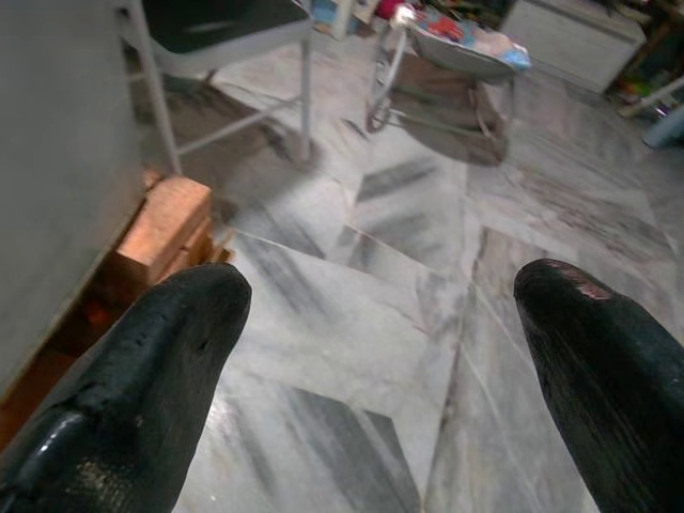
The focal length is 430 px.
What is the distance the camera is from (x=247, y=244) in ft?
3.295

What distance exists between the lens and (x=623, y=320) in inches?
2.75

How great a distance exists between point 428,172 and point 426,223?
22.1 centimetres

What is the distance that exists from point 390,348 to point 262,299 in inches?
11.61

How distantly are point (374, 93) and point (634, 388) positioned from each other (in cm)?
158.1

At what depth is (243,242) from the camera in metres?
1.006

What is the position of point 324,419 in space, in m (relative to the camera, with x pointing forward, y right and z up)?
(0.817, -0.034, -0.314)

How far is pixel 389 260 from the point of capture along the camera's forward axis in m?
1.085

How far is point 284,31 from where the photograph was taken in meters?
0.877

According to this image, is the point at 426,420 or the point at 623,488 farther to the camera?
the point at 426,420

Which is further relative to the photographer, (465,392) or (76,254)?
(465,392)

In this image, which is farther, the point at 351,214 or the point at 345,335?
the point at 351,214

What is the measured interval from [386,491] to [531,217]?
0.927 m

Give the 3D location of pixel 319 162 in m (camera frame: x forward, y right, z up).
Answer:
(1.240, -0.067, 0.256)

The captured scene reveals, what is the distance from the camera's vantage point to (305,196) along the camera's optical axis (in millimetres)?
1147

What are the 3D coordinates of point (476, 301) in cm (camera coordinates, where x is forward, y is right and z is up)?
(107.7, 33.1, -12.2)

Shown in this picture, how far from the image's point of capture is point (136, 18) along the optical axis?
2.200 feet

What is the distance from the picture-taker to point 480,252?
1187mm

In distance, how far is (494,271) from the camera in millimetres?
1155

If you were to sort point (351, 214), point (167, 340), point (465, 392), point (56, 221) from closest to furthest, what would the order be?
1. point (167, 340)
2. point (56, 221)
3. point (465, 392)
4. point (351, 214)

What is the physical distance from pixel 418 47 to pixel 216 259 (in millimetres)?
903

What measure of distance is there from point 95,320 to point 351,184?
2.335ft

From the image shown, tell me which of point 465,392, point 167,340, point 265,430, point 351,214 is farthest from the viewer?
point 351,214
